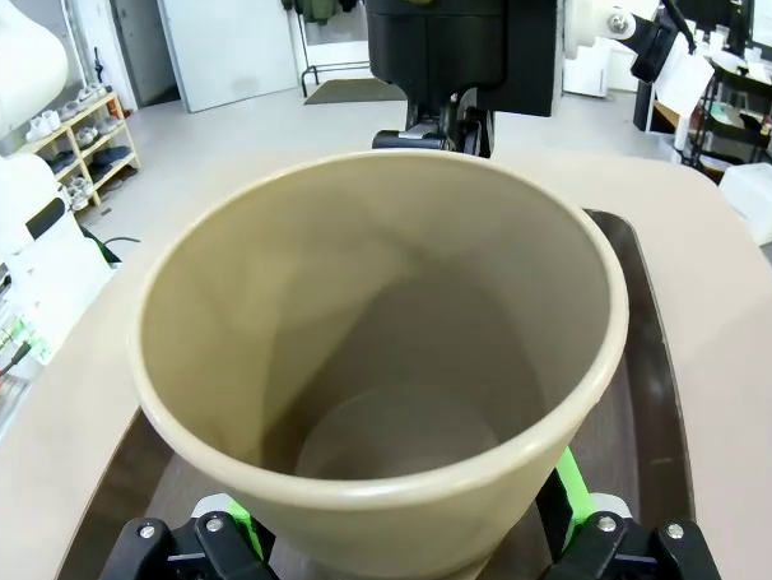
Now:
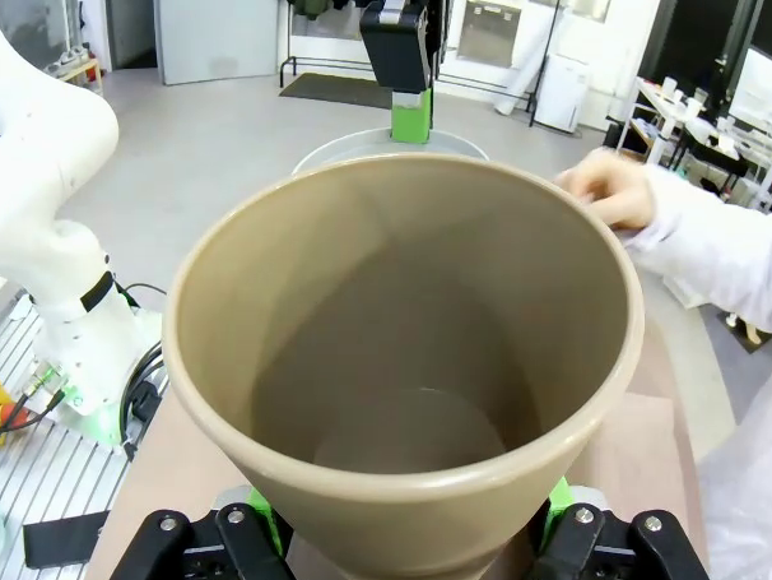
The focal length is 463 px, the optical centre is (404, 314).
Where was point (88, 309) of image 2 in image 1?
[35, 236]
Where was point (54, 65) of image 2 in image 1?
[73, 103]
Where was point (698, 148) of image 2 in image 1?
[729, 78]
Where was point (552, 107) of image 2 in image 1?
[578, 76]
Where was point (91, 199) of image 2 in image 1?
[123, 223]
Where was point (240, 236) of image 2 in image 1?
moved
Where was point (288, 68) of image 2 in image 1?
[309, 77]
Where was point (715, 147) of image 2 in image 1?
[746, 75]
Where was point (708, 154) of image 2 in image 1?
[741, 83]
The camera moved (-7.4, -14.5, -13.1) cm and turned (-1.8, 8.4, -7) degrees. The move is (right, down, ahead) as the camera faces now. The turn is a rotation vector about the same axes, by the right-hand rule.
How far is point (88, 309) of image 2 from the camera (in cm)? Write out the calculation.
Same point in image 1: (35, 236)
Lens distortion: too large to triangulate
Depth ≈ 45.8 cm
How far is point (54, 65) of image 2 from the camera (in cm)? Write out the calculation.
Same point in image 1: (73, 103)
Lens distortion: too large to triangulate
Depth ≈ 198.4 cm
